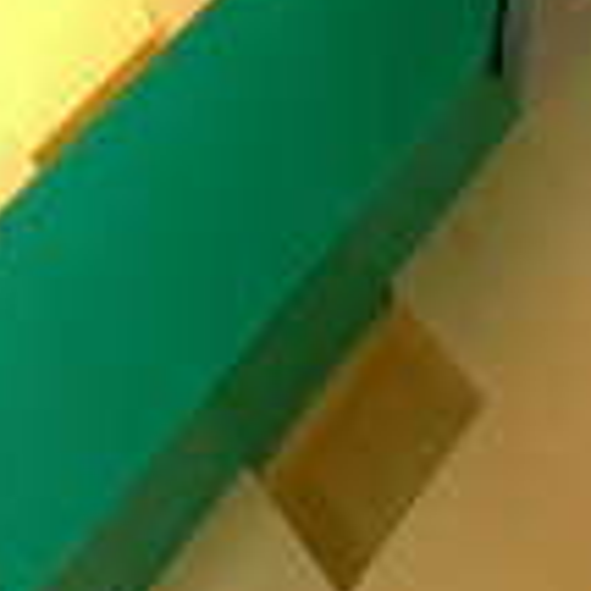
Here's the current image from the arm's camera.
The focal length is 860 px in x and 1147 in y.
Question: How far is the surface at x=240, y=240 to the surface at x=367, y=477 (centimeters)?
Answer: about 5.6 centimeters

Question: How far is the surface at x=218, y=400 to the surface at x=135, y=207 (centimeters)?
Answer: about 2.4 centimeters

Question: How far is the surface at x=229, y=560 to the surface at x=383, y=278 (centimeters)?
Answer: about 4.1 centimeters

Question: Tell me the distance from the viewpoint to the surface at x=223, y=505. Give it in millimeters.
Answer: about 143 millimeters

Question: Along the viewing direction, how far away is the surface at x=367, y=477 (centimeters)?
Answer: about 16.4 centimeters

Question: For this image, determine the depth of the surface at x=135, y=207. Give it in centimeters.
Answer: about 12.5 centimeters

